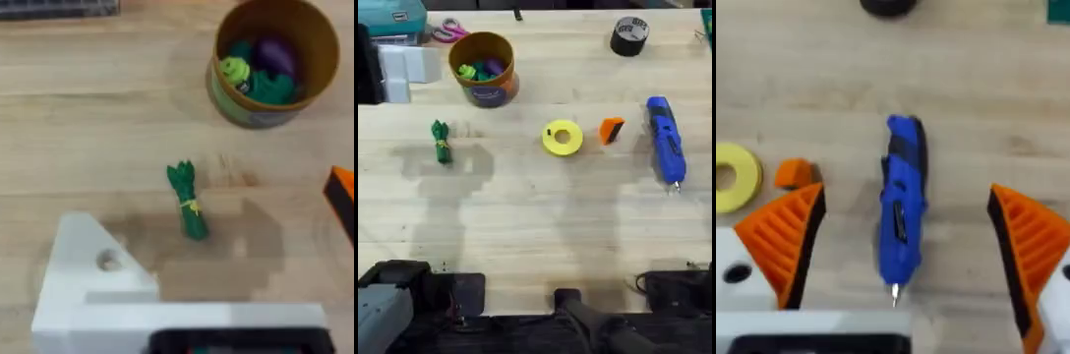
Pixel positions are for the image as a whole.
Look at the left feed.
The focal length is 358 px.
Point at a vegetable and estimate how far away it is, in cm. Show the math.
Location: (187, 200)
Edges: (178, 161), (197, 240)
Size in pixels = sqrt((197 - 178)^2 + (240 - 161)^2) = 81 px
Physical size ≈ 10.4 cm
Distance = focal length * physical size / size in pixels = 358 * 10.4 / 81 = 46.0 cm
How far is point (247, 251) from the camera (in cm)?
44.3
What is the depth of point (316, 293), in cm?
43.2
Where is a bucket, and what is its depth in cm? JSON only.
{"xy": [272, 59], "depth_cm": 45.8}
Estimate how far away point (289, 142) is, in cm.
47.6
